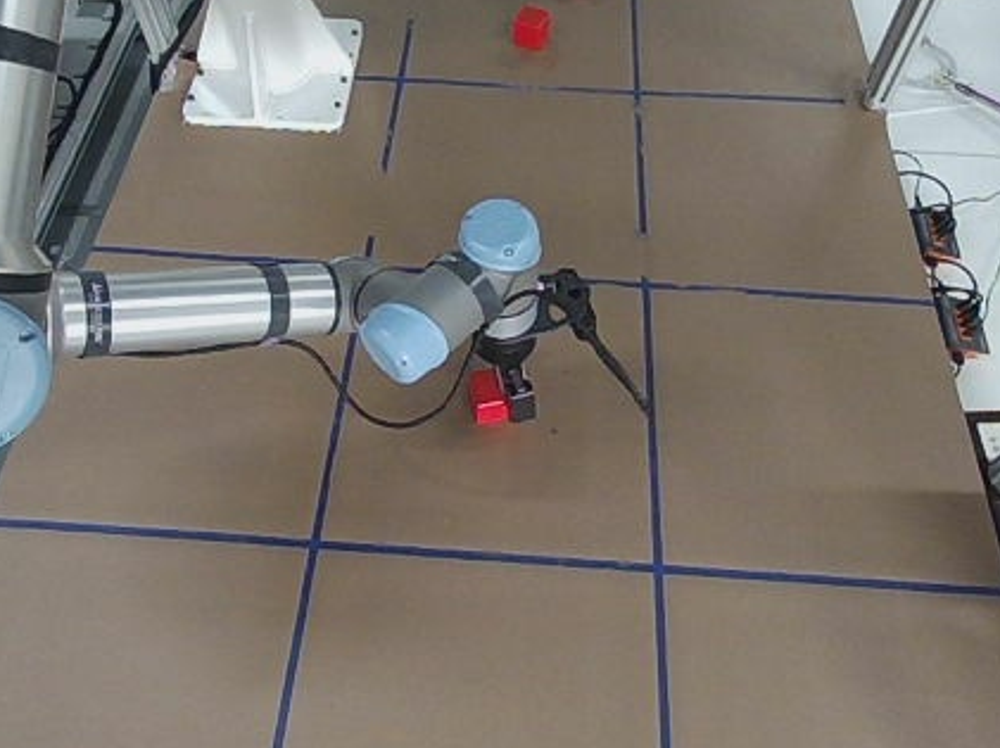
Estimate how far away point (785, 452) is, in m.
1.090
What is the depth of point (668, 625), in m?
0.969
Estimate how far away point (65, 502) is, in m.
1.056
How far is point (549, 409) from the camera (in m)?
1.124
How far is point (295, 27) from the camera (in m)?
1.371
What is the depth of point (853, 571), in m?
1.005
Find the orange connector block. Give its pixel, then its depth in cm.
(934, 222), 138.7 cm
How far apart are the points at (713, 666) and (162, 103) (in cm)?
116.7
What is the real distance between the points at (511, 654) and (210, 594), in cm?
34.5
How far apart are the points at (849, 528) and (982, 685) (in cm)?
19.9
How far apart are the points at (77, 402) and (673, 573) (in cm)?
77.2
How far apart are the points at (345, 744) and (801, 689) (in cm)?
48.4
